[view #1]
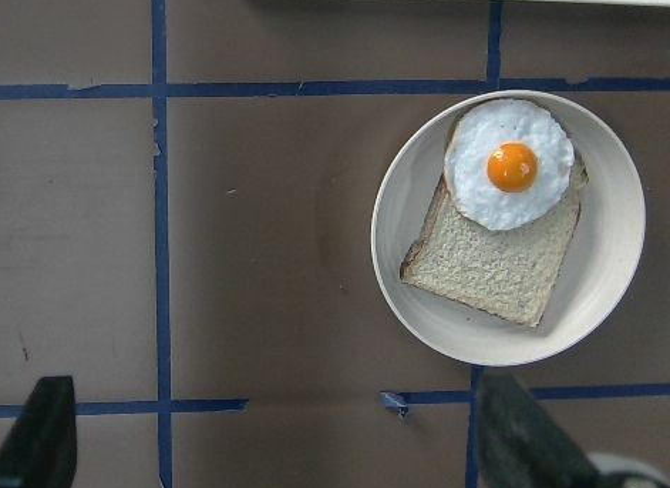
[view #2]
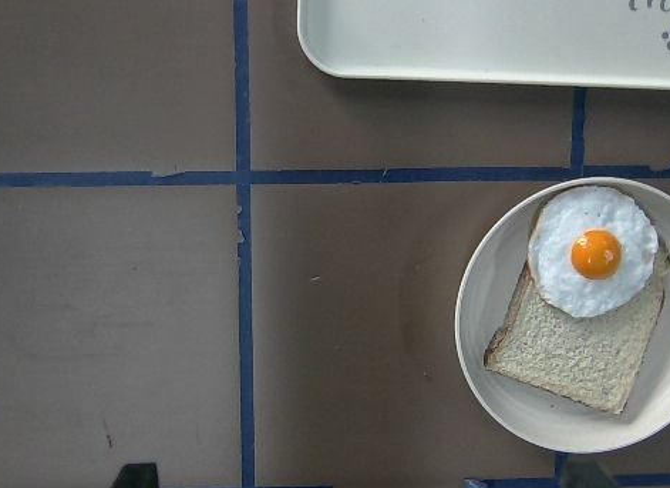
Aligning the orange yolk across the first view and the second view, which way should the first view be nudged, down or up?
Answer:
down
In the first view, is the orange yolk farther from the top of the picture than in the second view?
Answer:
no
